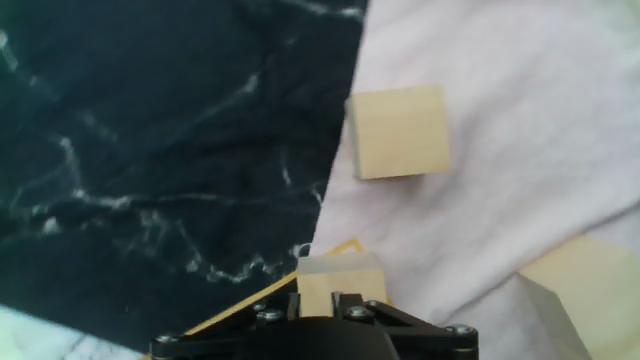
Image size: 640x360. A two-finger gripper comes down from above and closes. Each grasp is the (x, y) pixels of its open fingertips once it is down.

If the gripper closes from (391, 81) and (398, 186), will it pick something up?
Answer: Yes

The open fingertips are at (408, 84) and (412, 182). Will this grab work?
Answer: Yes

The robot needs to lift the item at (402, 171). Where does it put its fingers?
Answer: [[337, 140], [449, 129]]

